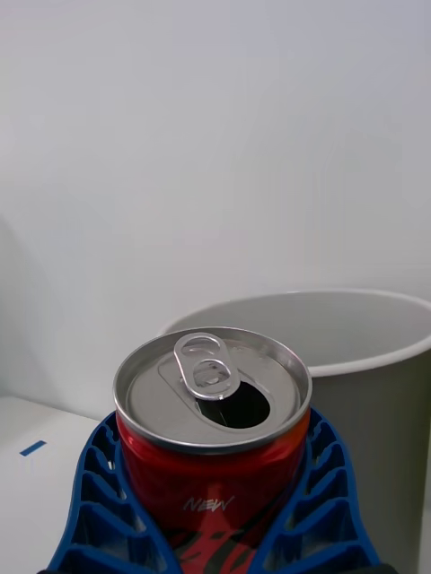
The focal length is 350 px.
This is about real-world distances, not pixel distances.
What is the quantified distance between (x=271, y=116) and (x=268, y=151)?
3.2cm

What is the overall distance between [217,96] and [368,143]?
0.162m

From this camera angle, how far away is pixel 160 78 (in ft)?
1.287

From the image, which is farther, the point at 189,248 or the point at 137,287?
the point at 137,287

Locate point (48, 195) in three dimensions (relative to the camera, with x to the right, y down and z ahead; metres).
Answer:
(-0.253, -0.140, 0.533)

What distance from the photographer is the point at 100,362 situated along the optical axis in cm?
57.9

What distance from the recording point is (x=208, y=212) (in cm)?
40.1

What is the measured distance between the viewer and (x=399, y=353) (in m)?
0.179

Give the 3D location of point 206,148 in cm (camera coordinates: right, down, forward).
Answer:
(-0.9, -15.3, 38.5)

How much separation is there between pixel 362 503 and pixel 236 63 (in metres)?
0.382

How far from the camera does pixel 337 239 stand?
0.330 metres

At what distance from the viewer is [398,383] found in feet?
0.600

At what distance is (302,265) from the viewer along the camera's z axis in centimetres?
35.4

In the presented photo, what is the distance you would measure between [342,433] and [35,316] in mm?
599

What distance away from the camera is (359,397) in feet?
0.587

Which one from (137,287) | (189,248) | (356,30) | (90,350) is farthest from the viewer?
(90,350)

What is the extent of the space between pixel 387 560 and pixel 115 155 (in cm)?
47.3

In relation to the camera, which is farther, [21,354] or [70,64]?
[21,354]

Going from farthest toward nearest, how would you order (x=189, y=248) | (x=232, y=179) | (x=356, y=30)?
(x=189, y=248), (x=232, y=179), (x=356, y=30)

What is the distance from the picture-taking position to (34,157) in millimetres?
525

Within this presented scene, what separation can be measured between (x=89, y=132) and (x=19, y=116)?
0.484 feet

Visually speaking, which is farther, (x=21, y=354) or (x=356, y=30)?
(x=21, y=354)

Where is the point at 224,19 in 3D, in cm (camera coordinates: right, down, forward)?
(1.0, -26.3, 34.1)
